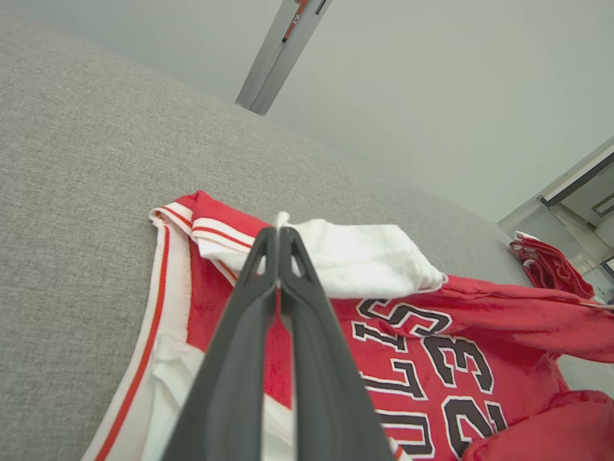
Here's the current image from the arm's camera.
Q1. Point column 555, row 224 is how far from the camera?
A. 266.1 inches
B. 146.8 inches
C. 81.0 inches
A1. B

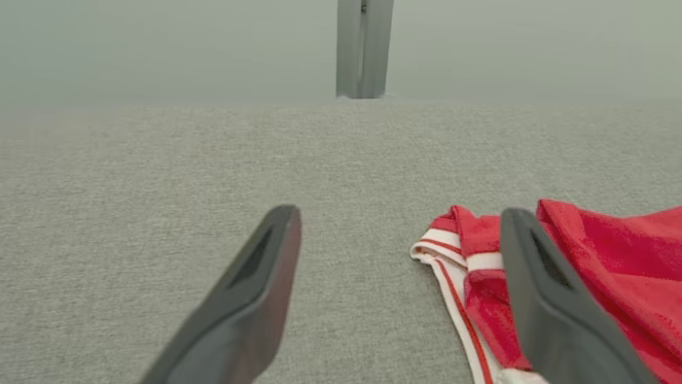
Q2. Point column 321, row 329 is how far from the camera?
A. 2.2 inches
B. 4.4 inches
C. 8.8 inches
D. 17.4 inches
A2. C

